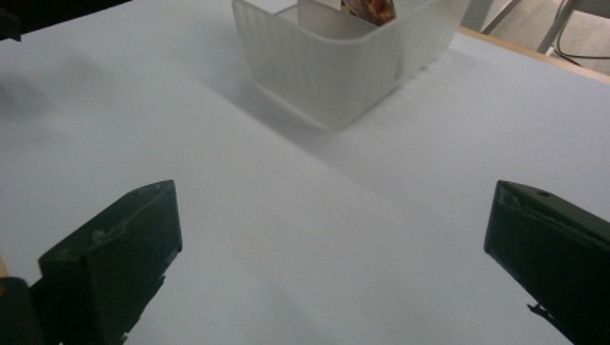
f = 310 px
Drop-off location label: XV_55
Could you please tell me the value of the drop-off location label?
XV_55
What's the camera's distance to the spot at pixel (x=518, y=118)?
30.1 centimeters
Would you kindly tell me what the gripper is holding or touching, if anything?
The gripper is not holding anything, as its jaws are open with empty space between them.
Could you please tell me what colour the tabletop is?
The tabletop is white or pale grey.
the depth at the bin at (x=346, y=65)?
22.6 centimeters
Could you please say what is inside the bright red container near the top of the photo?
The container is whitish, not red; something brownish-orange is inside.
